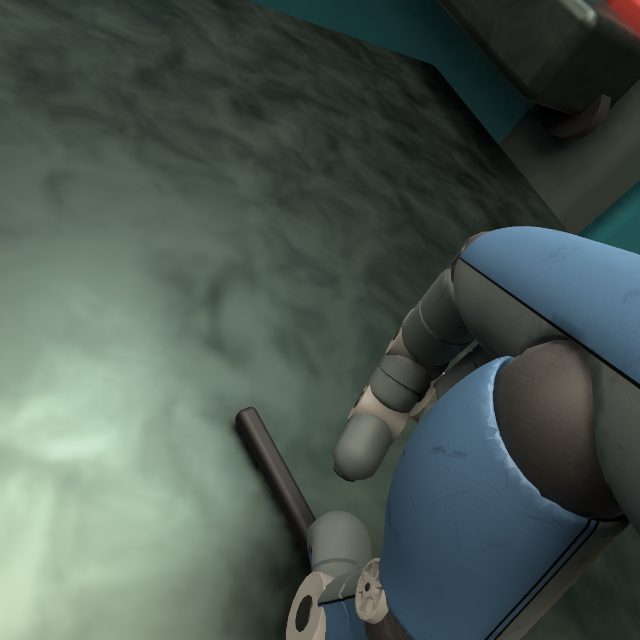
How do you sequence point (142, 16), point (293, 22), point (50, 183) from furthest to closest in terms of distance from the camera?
point (293, 22)
point (142, 16)
point (50, 183)

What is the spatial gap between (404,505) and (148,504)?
0.20 m

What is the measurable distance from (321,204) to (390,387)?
314 millimetres

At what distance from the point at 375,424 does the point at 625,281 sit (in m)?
0.16

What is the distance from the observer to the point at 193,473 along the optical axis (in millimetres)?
303

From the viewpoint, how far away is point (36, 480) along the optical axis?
10.34 inches

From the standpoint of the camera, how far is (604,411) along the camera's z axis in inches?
3.77

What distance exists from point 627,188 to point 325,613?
99.3cm

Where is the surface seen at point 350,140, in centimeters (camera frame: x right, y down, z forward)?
(3.7, -21.9, 64.6)

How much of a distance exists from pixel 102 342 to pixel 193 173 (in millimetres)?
200

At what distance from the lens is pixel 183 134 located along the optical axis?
0.49m

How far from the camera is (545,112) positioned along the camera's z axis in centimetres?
86.5

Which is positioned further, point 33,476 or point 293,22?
point 293,22

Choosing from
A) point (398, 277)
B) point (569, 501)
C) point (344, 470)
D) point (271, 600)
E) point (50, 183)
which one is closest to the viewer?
point (569, 501)

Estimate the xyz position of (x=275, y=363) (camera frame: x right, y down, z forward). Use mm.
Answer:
(-32, 31, 380)

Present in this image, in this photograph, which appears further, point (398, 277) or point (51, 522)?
point (398, 277)

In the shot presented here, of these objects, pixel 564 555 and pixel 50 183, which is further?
pixel 50 183

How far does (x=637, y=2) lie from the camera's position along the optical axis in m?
0.78

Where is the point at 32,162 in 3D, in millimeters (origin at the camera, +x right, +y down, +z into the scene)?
(-208, -114, 384)

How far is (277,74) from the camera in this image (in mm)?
659

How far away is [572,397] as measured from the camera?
10.3 cm

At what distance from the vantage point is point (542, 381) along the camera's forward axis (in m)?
0.11

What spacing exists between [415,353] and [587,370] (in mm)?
140
